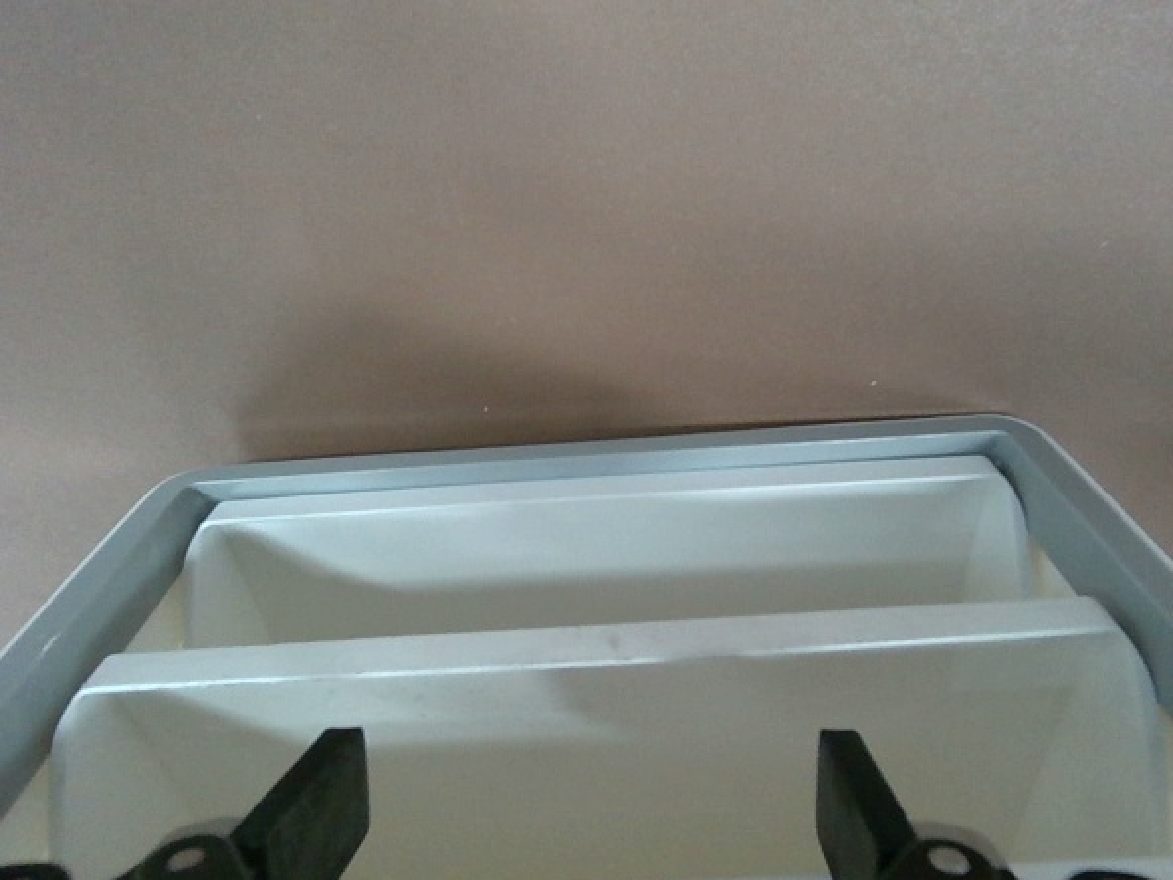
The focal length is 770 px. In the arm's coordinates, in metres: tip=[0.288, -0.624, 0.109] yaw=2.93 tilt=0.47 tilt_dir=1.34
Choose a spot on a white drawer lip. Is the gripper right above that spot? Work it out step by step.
White drawer lip: at (593, 653)
Spot straight below the gripper: (597, 692)
Offset right in the image ≈ 0.000 m
Offset up in the image ≈ 0.009 m
Image right, in the arm's axes = (cos(yaw), sin(yaw)) = (cos(2.93), sin(2.93)) = (-0.978, 0.210)
Image up, in the arm's axes = (-sin(yaw), cos(yaw)) = (-0.210, -0.978)
Move = offset right * image right + offset up * image up = 0.000 * (-0.978, 0.210) + 0.009 * (-0.210, -0.978) = (-0.002, -0.009) m
Goal = tip + move = (0.288, -0.624) + (-0.002, -0.009) = (0.286, -0.633) m
Length of the move = sqrt((-0.002)^2 + (-0.009)^2) = 0.009 m
Lined up (within 0.02 m)? 0.009 < 0.02, so yes
